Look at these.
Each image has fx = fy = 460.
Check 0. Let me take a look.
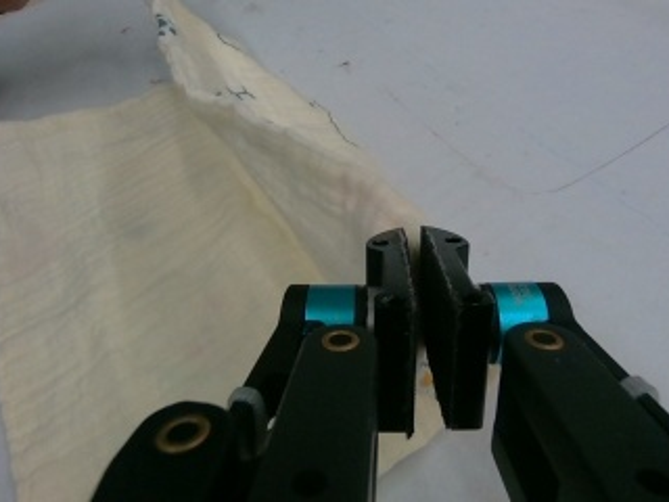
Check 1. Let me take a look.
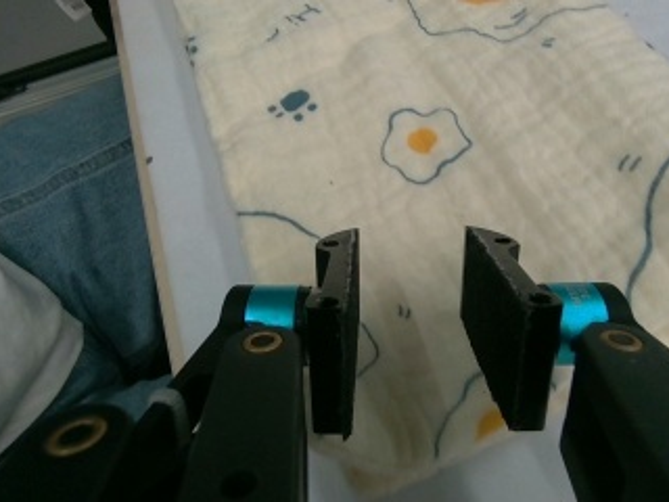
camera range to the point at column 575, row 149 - 13.2 centimeters
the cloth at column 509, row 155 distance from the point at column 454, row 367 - 6.8 centimeters
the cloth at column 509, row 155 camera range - 13.6 centimeters
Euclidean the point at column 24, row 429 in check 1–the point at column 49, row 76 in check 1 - 130.0 centimeters
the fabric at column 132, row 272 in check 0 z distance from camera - 22.6 centimeters
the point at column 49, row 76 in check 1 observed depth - 124.6 centimeters
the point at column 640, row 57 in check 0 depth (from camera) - 25.3 centimeters
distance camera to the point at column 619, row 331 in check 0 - 16.4 centimeters
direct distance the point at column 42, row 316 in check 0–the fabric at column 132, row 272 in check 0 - 4.4 centimeters
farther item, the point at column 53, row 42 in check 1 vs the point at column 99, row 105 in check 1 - the point at column 53, row 42 in check 1
